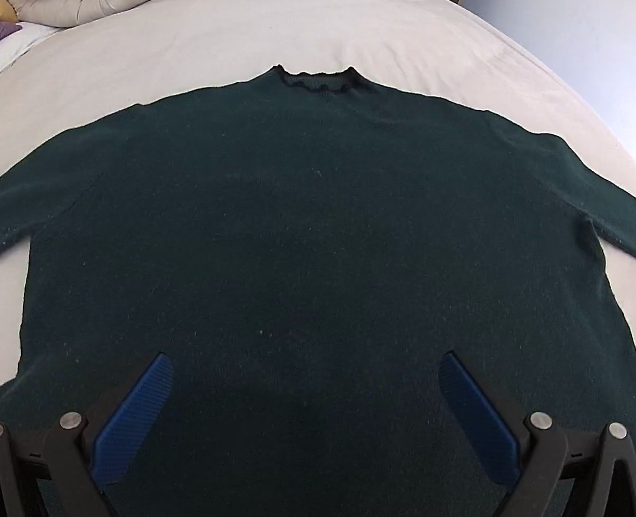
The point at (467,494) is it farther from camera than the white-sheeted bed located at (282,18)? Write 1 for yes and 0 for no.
0
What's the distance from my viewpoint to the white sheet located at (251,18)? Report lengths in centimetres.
Close to 57.4 centimetres.
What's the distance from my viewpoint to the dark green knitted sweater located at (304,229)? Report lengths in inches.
Roughly 9.6 inches.
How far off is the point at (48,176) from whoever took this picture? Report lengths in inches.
9.9 inches from the camera.
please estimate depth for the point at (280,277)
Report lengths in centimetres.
Around 21.9 centimetres.
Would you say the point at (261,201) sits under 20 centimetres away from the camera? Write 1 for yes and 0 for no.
0
